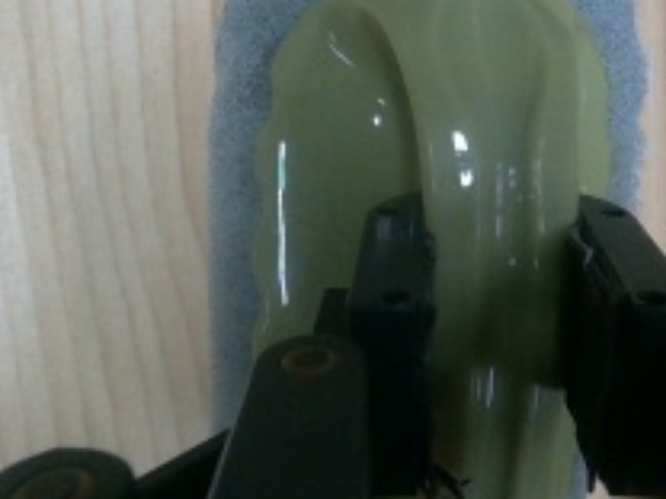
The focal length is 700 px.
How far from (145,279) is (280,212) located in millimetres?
71

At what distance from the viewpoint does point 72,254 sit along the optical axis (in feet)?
0.547

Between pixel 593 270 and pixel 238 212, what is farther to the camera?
pixel 238 212

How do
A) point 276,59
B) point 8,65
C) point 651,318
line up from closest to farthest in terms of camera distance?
point 651,318, point 276,59, point 8,65

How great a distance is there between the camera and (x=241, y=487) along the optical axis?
57mm

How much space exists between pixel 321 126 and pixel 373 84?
0.036 ft

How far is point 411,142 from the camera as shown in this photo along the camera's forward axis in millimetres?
97

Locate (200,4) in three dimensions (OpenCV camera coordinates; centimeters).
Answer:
(-3.1, -5.8, 16.7)

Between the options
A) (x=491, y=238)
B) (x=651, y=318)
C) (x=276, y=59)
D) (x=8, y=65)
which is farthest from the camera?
(x=8, y=65)

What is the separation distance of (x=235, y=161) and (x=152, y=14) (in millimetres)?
60

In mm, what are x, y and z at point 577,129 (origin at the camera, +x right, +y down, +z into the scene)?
(35, -17, 97)

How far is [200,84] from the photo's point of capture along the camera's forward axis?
0.170 m

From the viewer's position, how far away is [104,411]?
0.175 m

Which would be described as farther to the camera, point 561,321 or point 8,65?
point 8,65

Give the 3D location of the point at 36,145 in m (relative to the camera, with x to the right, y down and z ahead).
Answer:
(-0.064, -0.023, 0.161)

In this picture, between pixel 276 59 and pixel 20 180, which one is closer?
pixel 276 59

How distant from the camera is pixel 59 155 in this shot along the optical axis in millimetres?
163

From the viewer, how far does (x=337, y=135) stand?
0.104 meters

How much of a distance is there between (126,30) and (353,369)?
0.397 feet

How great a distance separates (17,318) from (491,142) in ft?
0.396

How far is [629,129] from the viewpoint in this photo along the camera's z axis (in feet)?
0.434

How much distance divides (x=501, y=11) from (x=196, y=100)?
0.093m

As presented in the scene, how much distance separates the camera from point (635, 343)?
7.2 centimetres
